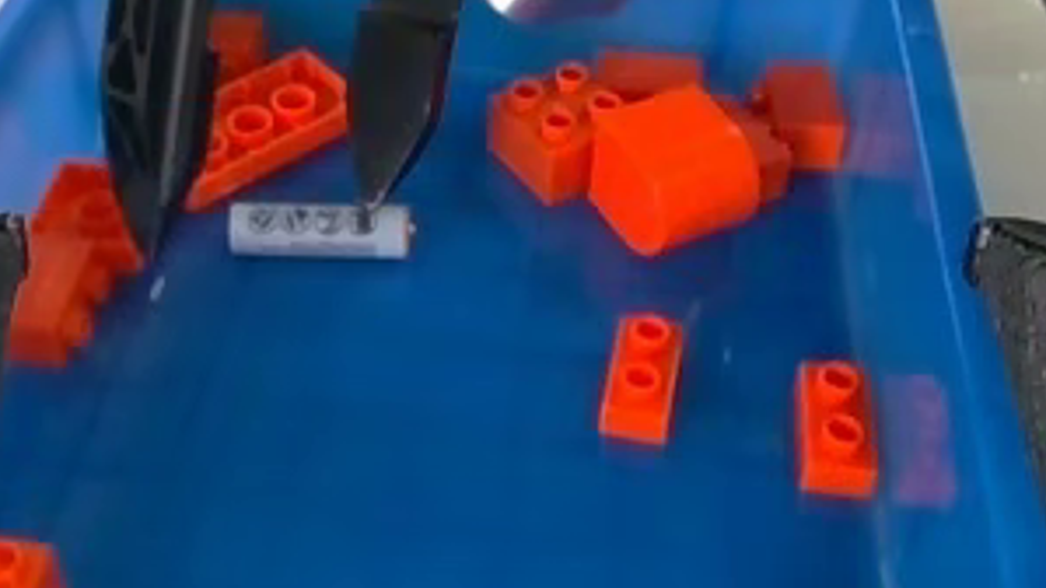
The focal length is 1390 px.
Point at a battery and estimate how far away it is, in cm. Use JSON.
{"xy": [260, 229], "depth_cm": 34.8}
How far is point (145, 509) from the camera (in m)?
0.294
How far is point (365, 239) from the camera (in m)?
0.346
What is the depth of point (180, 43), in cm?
29.8
